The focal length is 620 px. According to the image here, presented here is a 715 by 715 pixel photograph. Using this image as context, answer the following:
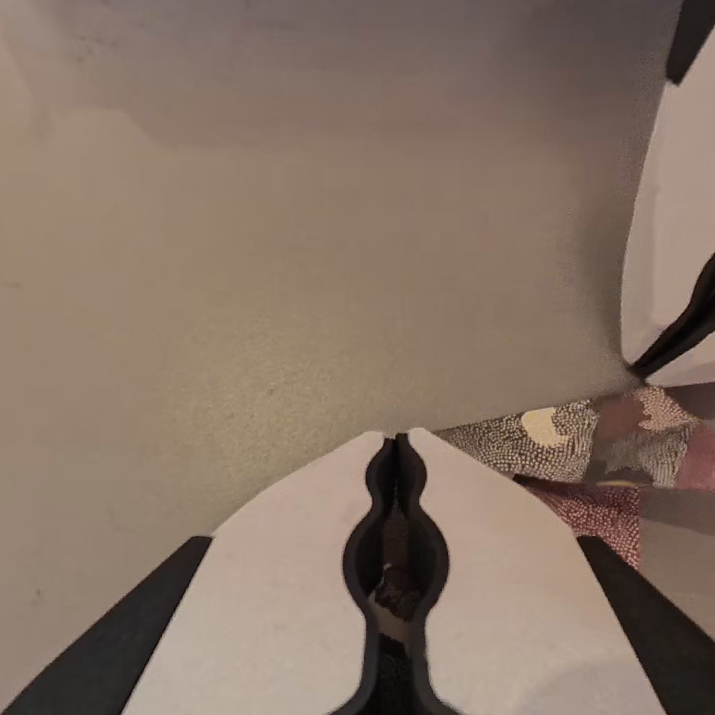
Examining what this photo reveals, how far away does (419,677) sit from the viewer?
6.6 cm

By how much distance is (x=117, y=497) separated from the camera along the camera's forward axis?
15.1cm

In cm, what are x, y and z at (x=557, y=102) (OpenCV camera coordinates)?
(5.2, -6.2, 17.2)

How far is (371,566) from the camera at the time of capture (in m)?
0.10

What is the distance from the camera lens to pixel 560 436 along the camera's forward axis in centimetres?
13.9

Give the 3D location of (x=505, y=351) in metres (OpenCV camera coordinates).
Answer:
(0.037, 0.000, 0.150)

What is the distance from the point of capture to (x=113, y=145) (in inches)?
7.35

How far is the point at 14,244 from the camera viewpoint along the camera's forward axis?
180mm

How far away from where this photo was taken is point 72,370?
16.5cm

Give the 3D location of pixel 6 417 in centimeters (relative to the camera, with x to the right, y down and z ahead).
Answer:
(-8.8, 1.8, 16.3)

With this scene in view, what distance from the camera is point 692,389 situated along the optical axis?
0.14 metres

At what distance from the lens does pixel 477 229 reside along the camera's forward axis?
16.3 cm
